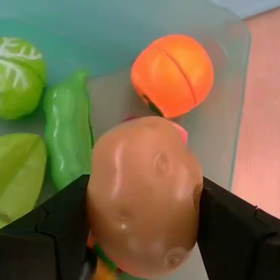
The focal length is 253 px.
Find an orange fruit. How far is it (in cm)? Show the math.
Pixel: (172, 73)
Opposite edges: (146, 100), (203, 48)
Apparent size = sqrt((203 - 146)^2 + (100 - 48)^2) = 77 px
True size ≈ 4.7 cm
Depth = focal length * true size / apparent size = 253 * 4.7 / 77 = 15.4 cm
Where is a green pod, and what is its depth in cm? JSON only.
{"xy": [68, 127], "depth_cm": 14.5}
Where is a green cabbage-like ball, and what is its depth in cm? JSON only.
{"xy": [1, 76], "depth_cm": 13.6}
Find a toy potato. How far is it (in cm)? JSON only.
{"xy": [145, 193], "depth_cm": 7.7}
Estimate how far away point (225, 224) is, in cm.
7.3
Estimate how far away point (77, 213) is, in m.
0.077
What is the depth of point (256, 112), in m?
0.216
